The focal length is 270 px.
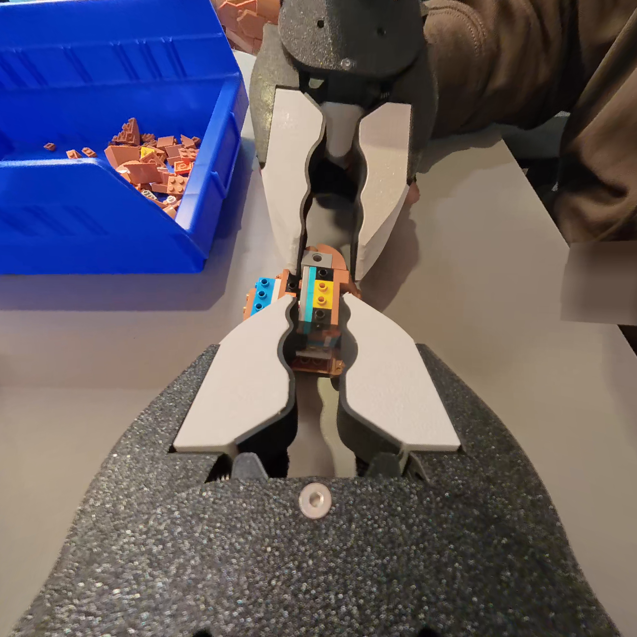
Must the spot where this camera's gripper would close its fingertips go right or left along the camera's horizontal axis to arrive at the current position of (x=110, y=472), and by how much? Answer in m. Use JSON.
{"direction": "left", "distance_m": 0.044}

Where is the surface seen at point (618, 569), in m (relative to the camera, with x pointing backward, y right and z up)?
(-0.124, 0.139, -0.117)

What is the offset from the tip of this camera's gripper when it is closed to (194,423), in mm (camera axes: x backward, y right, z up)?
(76, -31, -36)

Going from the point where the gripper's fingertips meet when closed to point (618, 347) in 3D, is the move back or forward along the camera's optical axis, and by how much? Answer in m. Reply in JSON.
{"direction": "forward", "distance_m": 0.025}

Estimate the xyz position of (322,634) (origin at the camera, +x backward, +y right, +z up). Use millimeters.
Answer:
(-36, 1, -43)

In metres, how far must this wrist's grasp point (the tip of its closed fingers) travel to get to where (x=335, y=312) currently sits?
0.02

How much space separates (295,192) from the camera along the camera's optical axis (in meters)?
0.14

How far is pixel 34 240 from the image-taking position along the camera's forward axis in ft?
0.58

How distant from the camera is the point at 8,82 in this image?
0.26m

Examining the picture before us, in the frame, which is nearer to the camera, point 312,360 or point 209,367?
point 209,367

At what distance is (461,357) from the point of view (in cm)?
17.3

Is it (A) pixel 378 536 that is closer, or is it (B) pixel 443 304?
(A) pixel 378 536

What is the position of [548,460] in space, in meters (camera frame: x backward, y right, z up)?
(-0.145, 0.125, -0.077)

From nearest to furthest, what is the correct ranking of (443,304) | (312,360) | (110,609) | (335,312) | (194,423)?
(110,609) → (194,423) → (335,312) → (312,360) → (443,304)

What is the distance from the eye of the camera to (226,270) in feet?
0.71

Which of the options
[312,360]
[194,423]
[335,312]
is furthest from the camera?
[312,360]

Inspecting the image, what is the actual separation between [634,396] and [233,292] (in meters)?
0.26

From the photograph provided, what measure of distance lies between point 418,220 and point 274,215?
0.461ft

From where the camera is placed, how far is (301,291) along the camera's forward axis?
0.15 m

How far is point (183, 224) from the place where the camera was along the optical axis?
17.1 cm

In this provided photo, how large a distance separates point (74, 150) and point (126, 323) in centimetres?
22.3

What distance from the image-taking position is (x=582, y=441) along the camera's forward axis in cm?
14.8

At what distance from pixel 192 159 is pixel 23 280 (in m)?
0.18

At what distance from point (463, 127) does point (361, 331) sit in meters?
0.28

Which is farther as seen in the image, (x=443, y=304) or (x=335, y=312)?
(x=443, y=304)

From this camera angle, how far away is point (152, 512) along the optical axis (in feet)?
0.17

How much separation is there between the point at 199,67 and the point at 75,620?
0.35 meters
